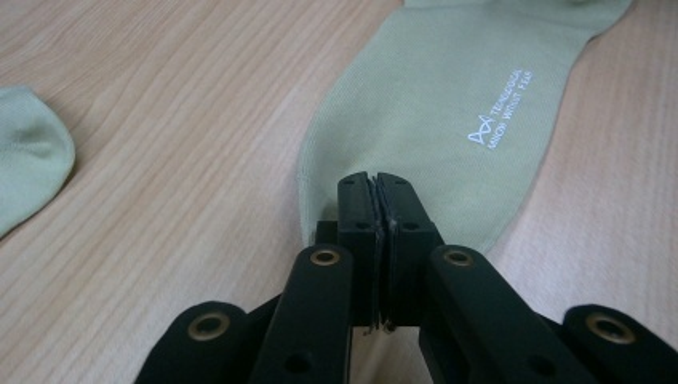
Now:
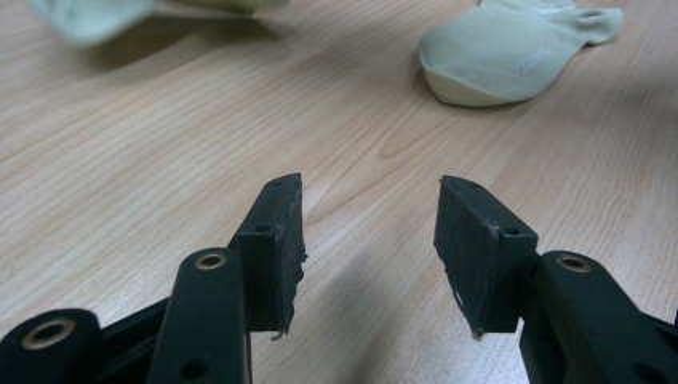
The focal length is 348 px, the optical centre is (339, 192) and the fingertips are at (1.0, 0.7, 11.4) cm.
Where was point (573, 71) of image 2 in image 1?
[574, 99]
